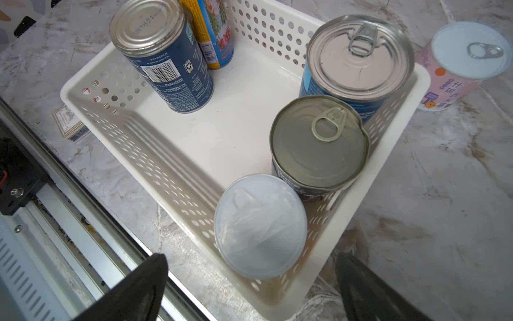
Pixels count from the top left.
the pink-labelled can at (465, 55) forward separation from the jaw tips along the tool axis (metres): 0.167
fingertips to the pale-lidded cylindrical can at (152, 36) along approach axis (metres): 0.160
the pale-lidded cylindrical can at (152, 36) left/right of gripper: left
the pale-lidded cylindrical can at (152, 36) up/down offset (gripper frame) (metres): up: 0.111
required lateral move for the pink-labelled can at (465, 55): right
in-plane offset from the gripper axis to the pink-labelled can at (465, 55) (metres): right: 0.236 / up: 0.095
